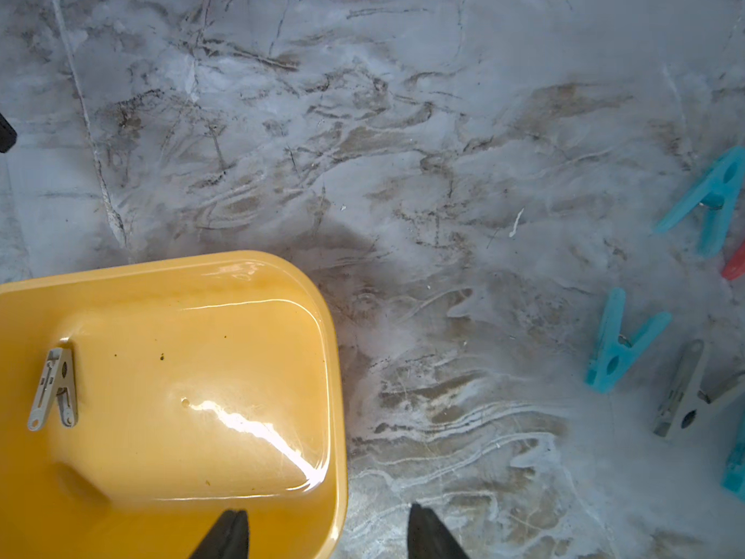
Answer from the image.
Aligning with the teal clothespin at 718,190. Lateral correction? Vertical correction (inches)? Reply in plain English.

Getting the TCP in line with the teal clothespin at 718,190 takes 8 in to the right and 2 in up.

How far in front of the tool tip does the teal clothespin at 718,190 sit along the gripper's axis, ignoring sideways offset (inches)? Reply in plain English.

Along where the gripper points, the separation between its tips and the teal clothespin at 718,190 is 6 in.

Is the grey clothespin at 689,406 left or right of the robot hand? Reply in plain English.

Compared with the jaws, the grey clothespin at 689,406 is off to the right.

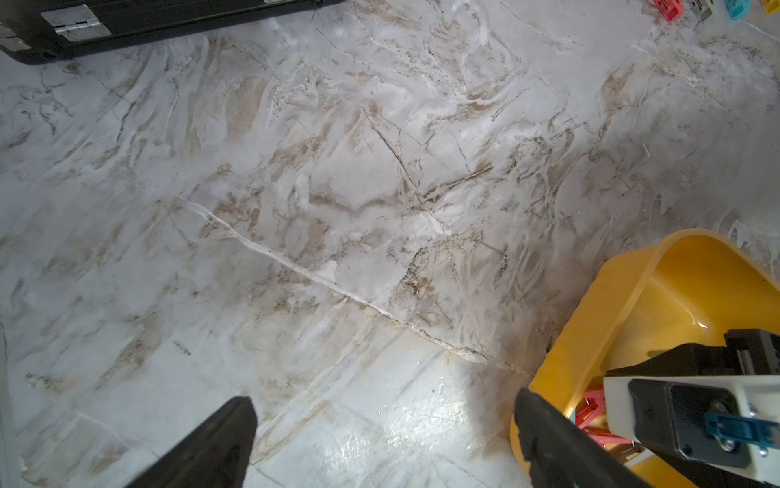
Aligning with the black case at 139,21. Lateral correction? Vertical correction (inches)? Reply in plain English.

Getting the TCP in line with the black case takes 8 in to the left and 6 in up.

How far in front of the tool tip does the black case sit along the gripper's axis, ignoring sideways offset (inches)? Reply in plain English.

Along where the gripper points, the separation between its tips and the black case is 9 in.

